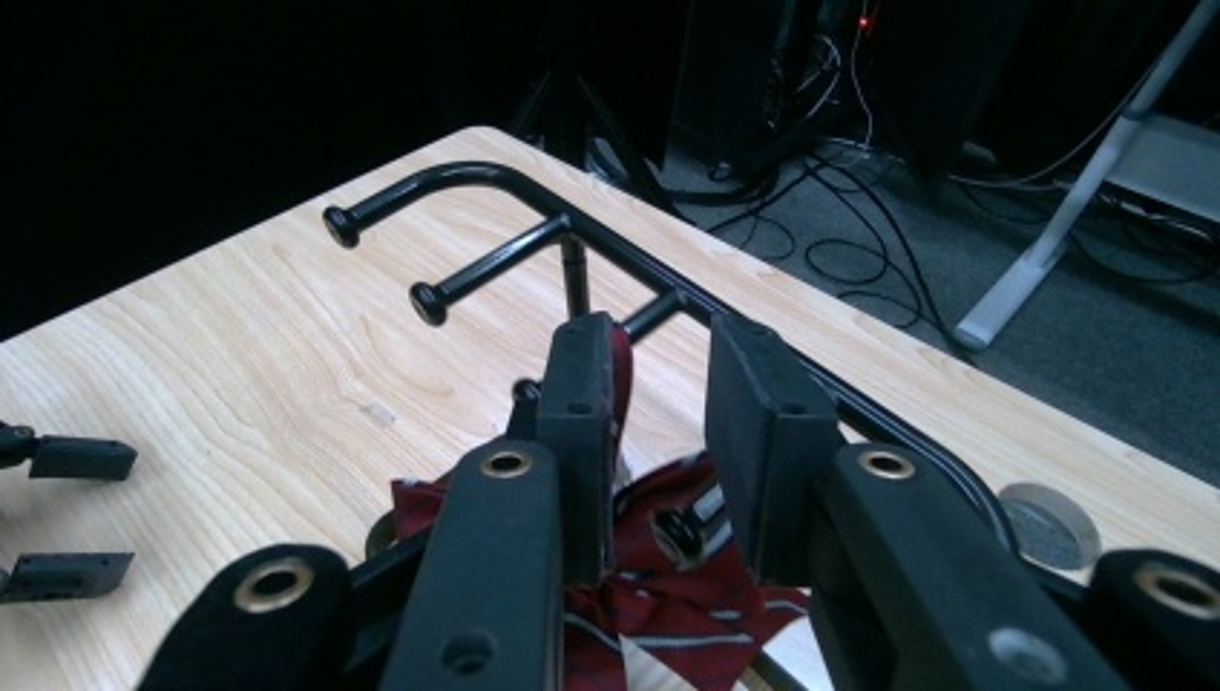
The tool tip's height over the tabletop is 21.2 centimetres.
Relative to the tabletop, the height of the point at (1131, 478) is 0.0 centimetres.
